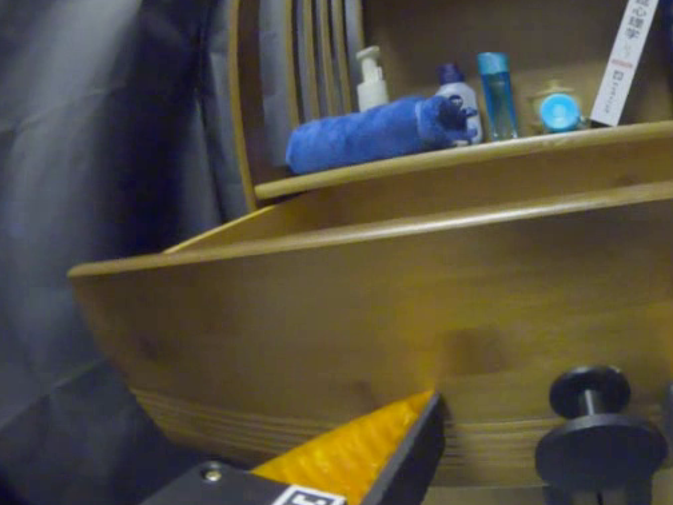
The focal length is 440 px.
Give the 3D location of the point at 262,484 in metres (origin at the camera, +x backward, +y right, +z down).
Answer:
(-0.089, -0.025, 0.059)

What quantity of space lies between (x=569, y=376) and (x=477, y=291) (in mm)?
44

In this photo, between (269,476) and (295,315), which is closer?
(269,476)

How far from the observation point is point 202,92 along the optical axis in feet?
2.79

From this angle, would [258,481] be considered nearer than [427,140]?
Yes

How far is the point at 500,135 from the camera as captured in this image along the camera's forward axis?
0.55 m

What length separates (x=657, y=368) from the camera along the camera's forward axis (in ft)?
0.35

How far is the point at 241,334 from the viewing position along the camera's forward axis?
175 mm

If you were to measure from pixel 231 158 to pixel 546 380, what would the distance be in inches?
32.23

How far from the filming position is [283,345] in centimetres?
16.6

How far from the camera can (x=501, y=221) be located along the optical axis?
11.3cm

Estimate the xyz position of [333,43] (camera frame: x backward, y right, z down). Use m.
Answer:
(-0.563, -0.035, -0.327)

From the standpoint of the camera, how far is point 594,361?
116 mm

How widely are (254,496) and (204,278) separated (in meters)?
0.11

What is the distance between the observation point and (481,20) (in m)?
0.57

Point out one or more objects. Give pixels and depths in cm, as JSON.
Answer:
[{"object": "countertop", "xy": [544, 138], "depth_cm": 28.1}, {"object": "rolled blue towel", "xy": [362, 131], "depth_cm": 39.4}, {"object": "leaning white book", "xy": [628, 44], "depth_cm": 35.8}, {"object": "drawer", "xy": [570, 293], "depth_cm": 11.2}, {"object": "pump bottle", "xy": [373, 78], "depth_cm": 57.8}]

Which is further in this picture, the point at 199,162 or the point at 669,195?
the point at 199,162

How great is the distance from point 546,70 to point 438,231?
59.2 centimetres
